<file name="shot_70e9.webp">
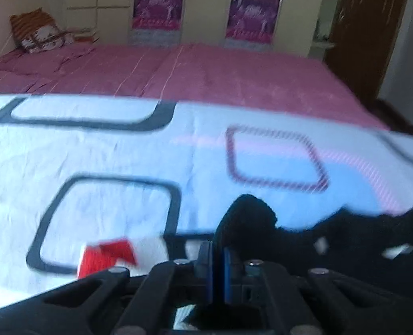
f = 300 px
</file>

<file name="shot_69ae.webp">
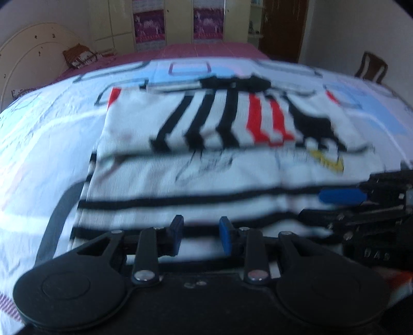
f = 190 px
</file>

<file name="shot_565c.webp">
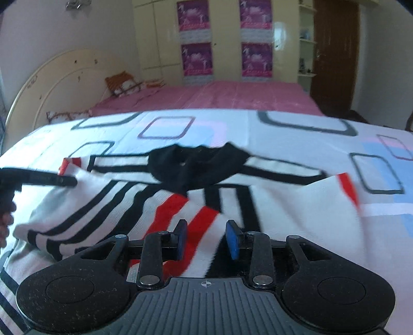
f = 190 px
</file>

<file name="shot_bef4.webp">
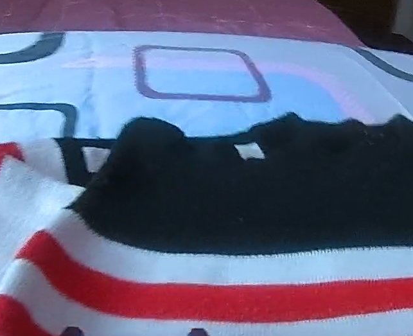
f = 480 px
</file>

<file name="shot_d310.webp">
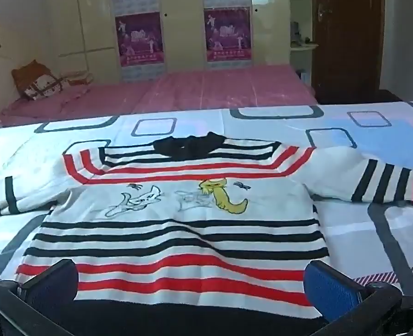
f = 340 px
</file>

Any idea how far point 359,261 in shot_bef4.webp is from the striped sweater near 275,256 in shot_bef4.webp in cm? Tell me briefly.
About 4 centimeters apart.
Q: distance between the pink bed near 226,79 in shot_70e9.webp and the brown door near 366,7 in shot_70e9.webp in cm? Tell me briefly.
Roughly 223 centimeters.
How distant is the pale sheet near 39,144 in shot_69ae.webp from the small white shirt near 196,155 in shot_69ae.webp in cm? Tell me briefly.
approx 28 centimeters
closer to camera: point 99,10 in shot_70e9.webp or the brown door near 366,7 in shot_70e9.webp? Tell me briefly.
Going with point 99,10 in shot_70e9.webp.
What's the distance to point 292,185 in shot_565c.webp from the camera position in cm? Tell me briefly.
It's about 23 centimeters away.
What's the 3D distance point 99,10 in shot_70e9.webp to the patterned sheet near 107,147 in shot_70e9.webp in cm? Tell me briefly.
That's roughly 219 centimeters.
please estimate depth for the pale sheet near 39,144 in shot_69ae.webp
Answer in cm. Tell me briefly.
The depth is 24 centimeters.
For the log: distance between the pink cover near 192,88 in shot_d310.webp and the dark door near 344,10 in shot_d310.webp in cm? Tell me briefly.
Around 206 centimeters, point to point.
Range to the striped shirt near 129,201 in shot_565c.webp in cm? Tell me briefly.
It's about 21 centimeters away.
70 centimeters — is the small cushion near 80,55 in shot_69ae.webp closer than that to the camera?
No.
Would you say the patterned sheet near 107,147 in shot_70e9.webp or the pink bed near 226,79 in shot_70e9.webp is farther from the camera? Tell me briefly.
The pink bed is further away.
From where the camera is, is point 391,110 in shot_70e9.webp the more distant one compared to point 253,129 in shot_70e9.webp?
Yes.
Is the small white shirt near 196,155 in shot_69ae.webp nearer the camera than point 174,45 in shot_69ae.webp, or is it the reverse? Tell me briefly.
That would be the small white shirt near 196,155 in shot_69ae.webp.
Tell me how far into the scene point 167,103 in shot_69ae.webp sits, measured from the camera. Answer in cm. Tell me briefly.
It's 28 centimeters away.
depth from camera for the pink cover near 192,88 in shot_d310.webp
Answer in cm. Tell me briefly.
That's 197 centimeters.
